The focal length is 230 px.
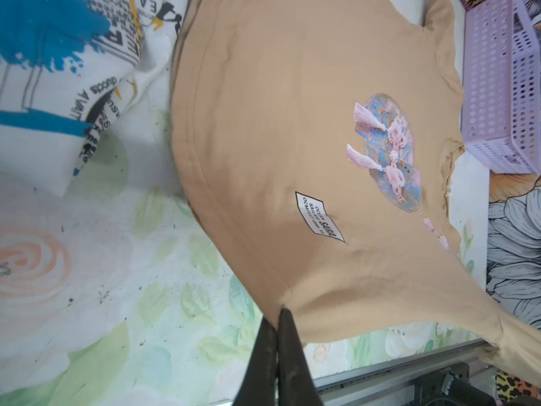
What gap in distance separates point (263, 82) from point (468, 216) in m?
0.548

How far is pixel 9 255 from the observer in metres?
0.139

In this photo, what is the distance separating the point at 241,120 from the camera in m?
0.207

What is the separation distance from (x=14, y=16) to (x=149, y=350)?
195 mm

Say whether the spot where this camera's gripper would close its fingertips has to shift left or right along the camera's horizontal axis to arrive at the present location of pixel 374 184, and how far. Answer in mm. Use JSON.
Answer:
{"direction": "right", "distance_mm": 143}

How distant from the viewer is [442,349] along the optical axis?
41.4 centimetres

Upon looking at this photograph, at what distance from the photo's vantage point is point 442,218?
41.3cm

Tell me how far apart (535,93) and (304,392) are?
889 mm

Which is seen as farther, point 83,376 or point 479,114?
point 479,114

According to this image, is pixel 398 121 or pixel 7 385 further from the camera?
pixel 398 121

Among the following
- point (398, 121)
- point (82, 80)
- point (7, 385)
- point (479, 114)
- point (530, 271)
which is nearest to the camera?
point (82, 80)

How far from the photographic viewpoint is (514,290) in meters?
0.569

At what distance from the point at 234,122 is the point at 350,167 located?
0.161 meters

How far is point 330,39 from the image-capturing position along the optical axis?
27.4cm

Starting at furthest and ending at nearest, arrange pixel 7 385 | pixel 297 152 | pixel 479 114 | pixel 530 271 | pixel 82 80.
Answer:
1. pixel 530 271
2. pixel 479 114
3. pixel 297 152
4. pixel 7 385
5. pixel 82 80

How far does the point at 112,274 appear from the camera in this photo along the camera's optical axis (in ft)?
0.538

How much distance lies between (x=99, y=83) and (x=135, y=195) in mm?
75

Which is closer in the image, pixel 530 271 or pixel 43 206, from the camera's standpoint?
pixel 43 206

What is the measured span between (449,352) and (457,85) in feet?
1.605

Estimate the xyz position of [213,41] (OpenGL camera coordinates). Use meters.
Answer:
(-0.050, 0.132, -0.197)

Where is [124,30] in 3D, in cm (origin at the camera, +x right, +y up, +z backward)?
(-8.5, 9.4, -13.3)

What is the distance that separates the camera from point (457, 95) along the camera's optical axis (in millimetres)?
459

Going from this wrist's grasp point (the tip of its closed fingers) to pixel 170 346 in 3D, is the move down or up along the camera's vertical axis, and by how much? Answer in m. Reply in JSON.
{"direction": "down", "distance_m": 0.056}

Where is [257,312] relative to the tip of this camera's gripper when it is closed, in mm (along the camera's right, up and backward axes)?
(-15, -50, -127)

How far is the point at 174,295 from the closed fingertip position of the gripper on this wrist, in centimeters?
12.0

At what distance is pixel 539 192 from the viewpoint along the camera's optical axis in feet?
1.832

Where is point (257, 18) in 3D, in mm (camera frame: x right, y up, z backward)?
(-13, 171, -222)
